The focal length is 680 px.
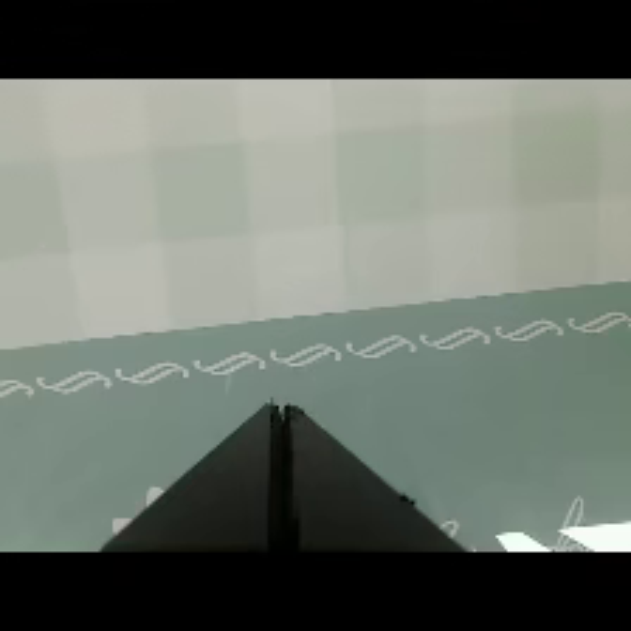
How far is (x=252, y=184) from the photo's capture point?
29.6 cm

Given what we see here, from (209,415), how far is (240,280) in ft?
0.21

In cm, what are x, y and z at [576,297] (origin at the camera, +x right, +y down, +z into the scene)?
(13.2, -1.4, 31.8)

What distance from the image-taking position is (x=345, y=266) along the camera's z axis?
306mm

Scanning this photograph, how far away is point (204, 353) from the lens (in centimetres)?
30.9

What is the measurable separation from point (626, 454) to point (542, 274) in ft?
0.34

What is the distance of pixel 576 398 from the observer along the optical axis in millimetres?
328

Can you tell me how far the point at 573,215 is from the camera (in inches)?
12.19

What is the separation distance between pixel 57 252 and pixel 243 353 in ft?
0.30

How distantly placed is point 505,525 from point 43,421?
9.02 inches

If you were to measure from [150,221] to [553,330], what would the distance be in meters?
0.19

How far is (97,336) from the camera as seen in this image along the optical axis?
0.998 feet

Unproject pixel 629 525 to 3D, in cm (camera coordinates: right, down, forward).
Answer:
(17.0, 10.1, 34.4)

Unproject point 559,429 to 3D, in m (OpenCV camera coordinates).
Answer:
(0.129, 0.050, 0.330)

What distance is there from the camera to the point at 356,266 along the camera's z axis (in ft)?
1.01

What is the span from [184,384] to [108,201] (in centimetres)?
8.8

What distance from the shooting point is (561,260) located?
0.31 metres

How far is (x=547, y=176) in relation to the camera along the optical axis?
12.01 inches
